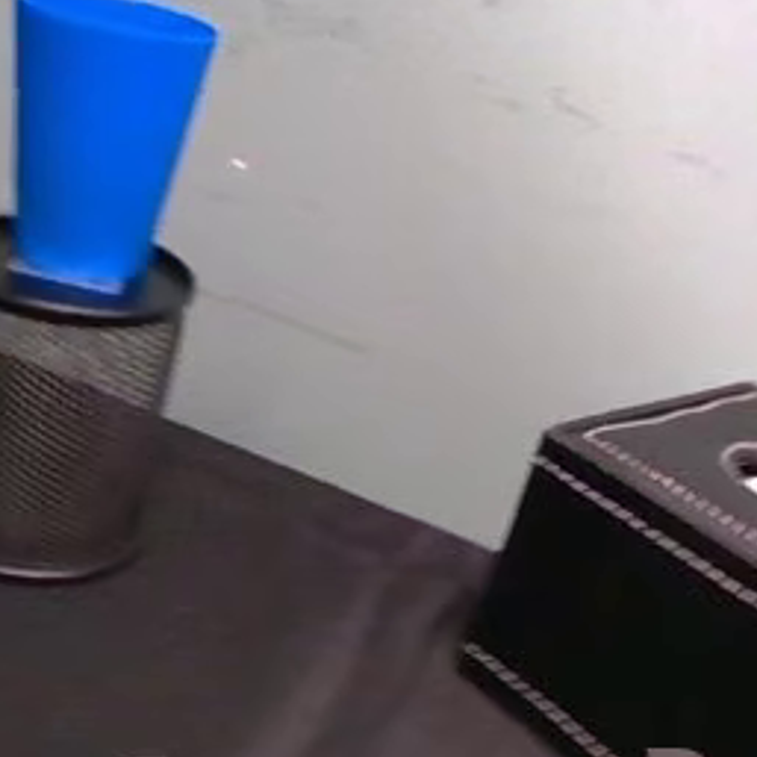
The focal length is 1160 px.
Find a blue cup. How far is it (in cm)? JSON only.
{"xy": [110, 66], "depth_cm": 33.7}
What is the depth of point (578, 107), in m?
0.65
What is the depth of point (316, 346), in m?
0.77
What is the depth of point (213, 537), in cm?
43.2
